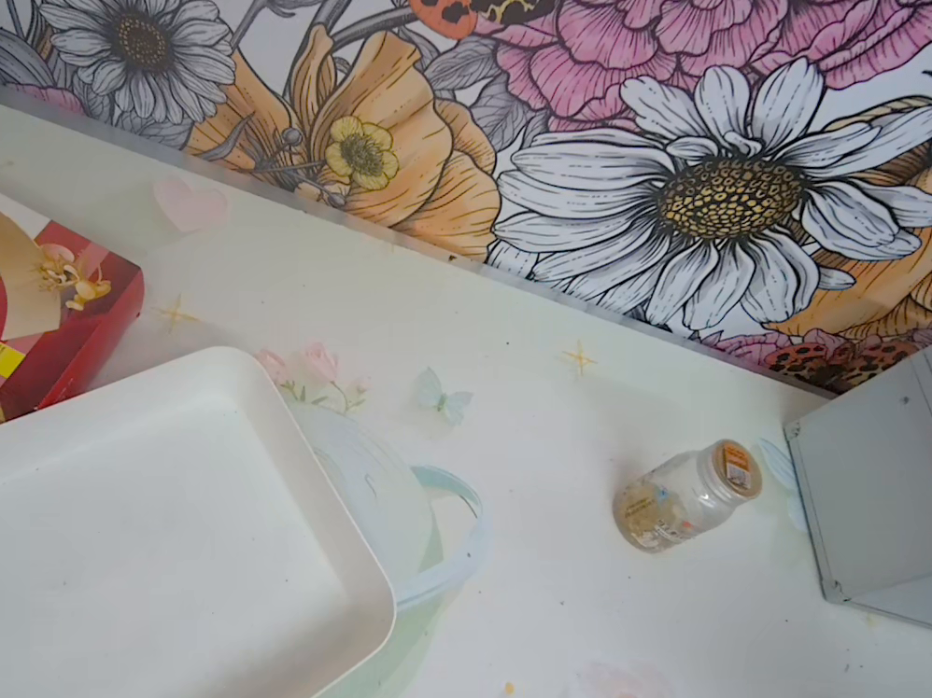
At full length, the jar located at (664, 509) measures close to 10.2 centimetres.
